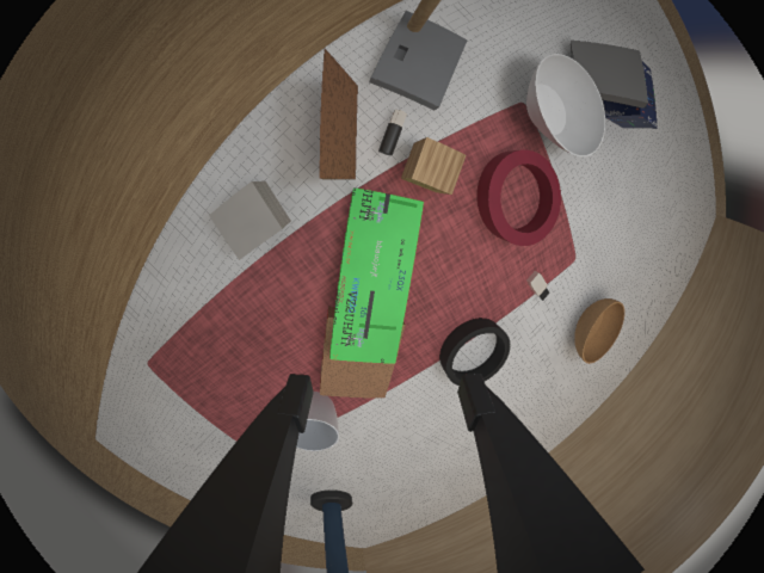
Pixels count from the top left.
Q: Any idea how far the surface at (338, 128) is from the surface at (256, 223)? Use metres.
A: 0.098
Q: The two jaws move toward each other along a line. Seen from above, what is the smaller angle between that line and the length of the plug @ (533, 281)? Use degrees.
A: 43
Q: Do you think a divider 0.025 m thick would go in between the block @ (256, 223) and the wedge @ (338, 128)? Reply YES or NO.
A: YES
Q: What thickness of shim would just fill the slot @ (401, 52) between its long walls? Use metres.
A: 0.009
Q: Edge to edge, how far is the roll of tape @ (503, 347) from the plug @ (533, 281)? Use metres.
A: 0.066
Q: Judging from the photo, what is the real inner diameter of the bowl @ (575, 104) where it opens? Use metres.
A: 0.114
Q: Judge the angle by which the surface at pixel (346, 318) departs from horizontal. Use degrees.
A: 11
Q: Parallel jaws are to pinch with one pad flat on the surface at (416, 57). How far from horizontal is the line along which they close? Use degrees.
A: 90
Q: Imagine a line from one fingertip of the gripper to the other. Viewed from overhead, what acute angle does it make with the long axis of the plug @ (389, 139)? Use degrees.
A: 72
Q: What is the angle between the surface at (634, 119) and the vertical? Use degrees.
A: 0
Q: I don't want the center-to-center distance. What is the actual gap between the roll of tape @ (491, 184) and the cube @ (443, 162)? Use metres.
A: 0.041
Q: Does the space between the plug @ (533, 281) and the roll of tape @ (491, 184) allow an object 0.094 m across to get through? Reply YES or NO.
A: NO
